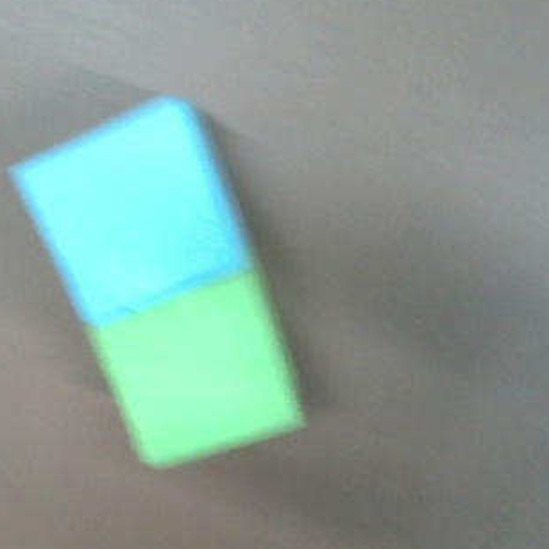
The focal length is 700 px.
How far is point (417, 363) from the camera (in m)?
0.302
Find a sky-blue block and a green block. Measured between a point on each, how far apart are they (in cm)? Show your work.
Sky-blue block: at (129, 202), depth ≈ 23.1 cm
Green block: at (197, 371), depth ≈ 24.9 cm
Offset in the image plane ≈ 6.1 cm
Depth offset = 24.9 - 23.1 = 1.8 cm
Straight-line distance = √(offset in the image plane² + depth offset²) = √(6.1² + 1.8²) = 6.4 cm
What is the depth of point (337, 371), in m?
0.306
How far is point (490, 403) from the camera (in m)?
0.304
